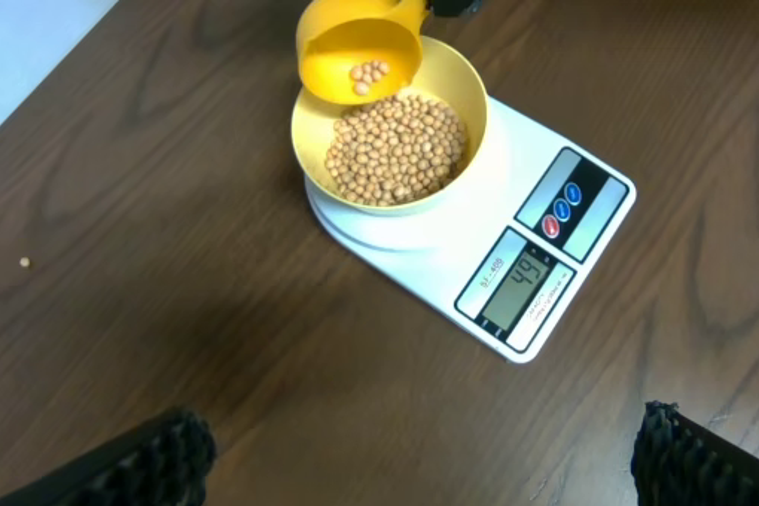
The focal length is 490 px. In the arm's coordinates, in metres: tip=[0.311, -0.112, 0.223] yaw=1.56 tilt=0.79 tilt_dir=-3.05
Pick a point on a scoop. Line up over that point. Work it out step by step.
Scoop: pixel (359, 52)
Going straight down, the gripper lands at: (458, 436)
Error right in the image ≈ -0.045 m
Error up in the image ≈ 0.191 m
Image right, in the arm's axes = (cos(yaw), sin(yaw)) = (cos(1.56), sin(1.56)) = (0.011, 1.000)
Image up, in the arm's axes = (-sin(yaw), cos(yaw)) = (-1.000, 0.011)
Move = error right × image right + error up × image up = -0.045 × (0.011, 1.000) + 0.191 × (-1.000, 0.011) = (-0.191, -0.043) m
Target = tip + move = (0.311, -0.112) + (-0.191, -0.043) = (0.120, -0.155) m
Distance to move = √((-0.191)² + (-0.043)²) = 0.196 m
Lined up to begin with (within 0.02 m)? 0.196 ≥ 0.02, so no
